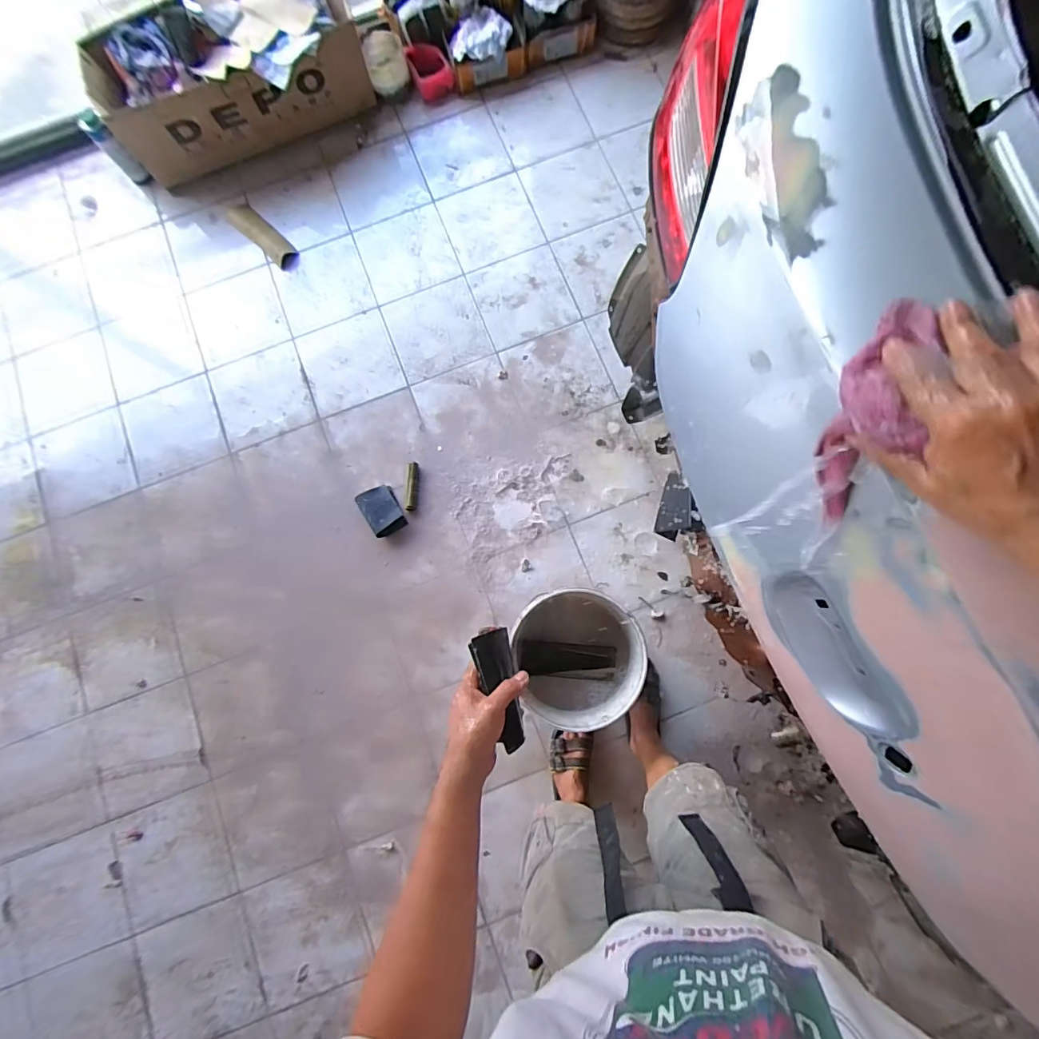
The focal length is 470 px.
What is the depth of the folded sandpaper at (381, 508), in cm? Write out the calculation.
Opposite edges: (369, 489), (393, 533)
Real size: about 15.2 cm
Apparent size = sqrt((393 - 369)^2 + (533 - 489)^2) = 50 px
Depth = focal length * real size / apparent size = 470 * 15.2 / 50 = 142.9 cm
